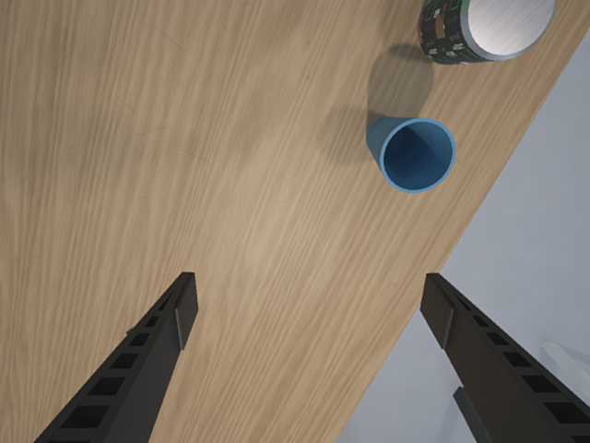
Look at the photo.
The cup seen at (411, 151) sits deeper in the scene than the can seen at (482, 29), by 11 cm.
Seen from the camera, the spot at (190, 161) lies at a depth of 43 cm.
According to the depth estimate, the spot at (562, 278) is 150 cm from the camera.
